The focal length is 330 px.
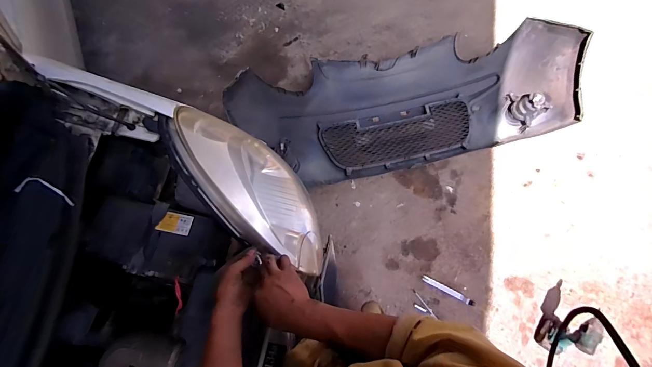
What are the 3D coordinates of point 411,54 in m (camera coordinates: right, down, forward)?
(0.458, -0.685, 1.767)

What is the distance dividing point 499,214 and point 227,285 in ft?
4.932

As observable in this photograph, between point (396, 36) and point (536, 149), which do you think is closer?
point (536, 149)

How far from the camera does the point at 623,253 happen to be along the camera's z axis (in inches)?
62.82

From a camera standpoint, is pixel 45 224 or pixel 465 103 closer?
pixel 45 224

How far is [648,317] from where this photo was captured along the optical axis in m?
1.481

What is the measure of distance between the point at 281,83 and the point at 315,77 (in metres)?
0.326

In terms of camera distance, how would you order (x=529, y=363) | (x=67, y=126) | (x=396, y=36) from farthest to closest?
(x=396, y=36)
(x=529, y=363)
(x=67, y=126)

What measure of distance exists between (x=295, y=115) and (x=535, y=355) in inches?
59.78

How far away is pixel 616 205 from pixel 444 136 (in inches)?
37.17

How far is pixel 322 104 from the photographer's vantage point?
5.696 ft

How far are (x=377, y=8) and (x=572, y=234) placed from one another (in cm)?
175.3

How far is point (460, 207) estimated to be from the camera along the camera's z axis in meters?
1.681

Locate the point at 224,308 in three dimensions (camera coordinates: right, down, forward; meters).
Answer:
(-0.166, 0.204, 0.543)

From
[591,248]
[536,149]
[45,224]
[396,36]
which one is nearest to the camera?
[45,224]

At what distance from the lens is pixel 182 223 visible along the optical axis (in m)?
0.688

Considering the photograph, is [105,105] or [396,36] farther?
[396,36]

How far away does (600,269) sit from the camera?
1.576m

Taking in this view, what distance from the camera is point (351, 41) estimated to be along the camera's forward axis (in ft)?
6.932

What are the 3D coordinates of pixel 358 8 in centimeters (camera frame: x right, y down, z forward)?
(21.5, -116.0, 220.1)

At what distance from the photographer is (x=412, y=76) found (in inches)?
71.17

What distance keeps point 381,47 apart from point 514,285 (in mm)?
1520

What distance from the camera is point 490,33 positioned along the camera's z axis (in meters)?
2.189
